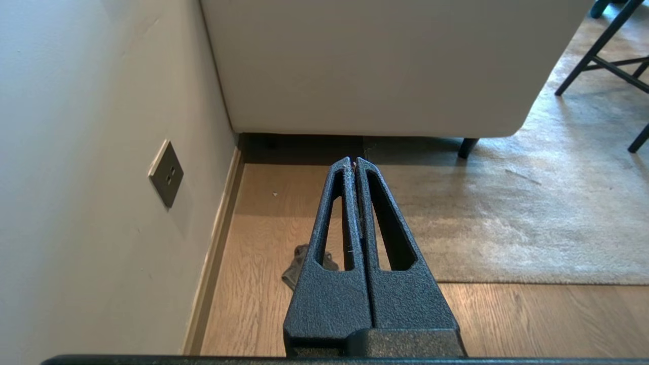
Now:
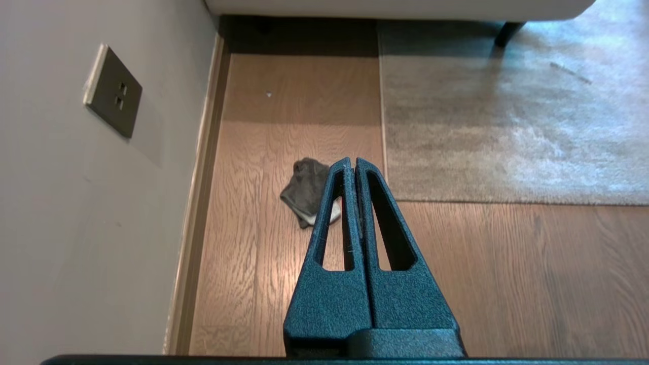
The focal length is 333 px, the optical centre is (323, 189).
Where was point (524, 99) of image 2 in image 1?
[488, 196]
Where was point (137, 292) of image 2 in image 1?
[151, 345]
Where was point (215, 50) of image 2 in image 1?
[233, 159]
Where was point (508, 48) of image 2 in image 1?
[469, 159]
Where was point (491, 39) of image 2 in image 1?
[455, 153]
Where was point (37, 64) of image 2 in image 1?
[131, 145]
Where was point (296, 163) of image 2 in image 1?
[297, 248]
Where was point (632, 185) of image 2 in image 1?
[594, 266]
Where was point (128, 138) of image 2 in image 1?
[168, 207]
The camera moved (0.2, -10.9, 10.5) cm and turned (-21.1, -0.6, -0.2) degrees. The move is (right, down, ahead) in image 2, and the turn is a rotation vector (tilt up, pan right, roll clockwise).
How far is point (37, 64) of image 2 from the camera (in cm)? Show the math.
Match in image 1: (131, 145)
Lens distortion: small
With the camera's turn undone = (131, 145) rotated by (21.1, 0.6, 0.2) degrees = (112, 7)
Parallax in x = 112 - 37 = 75 px
Pixels from centre = 112 - 323 = -211 px
Depth = (focal length × move right - pixels from centre × move ahead) / parallax = (333 × 0.2 - (-211) × 10.5) / 75 = (66.6 - (-2215.5)) / 75 = 2282.1 / 75 = 30.4 cm
